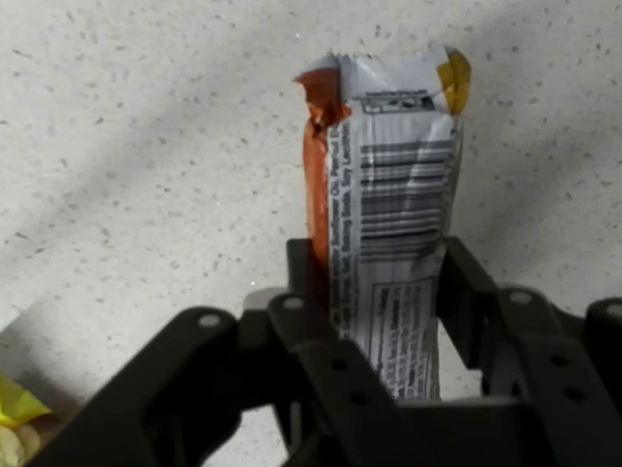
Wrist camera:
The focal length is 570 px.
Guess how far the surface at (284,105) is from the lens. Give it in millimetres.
~219mm
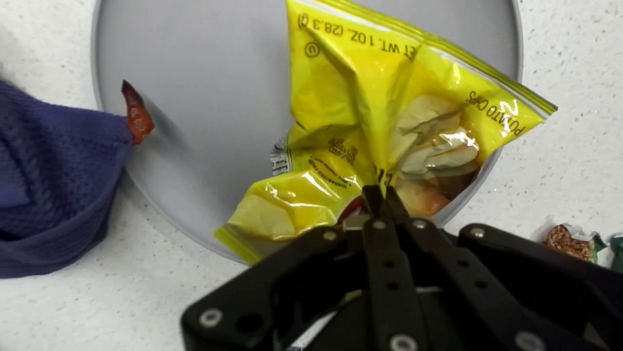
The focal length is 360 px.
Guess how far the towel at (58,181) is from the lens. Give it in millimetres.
~218mm
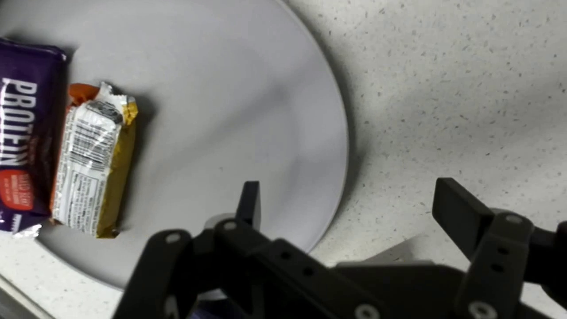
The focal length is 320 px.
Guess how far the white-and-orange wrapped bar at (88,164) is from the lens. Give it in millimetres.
~215mm
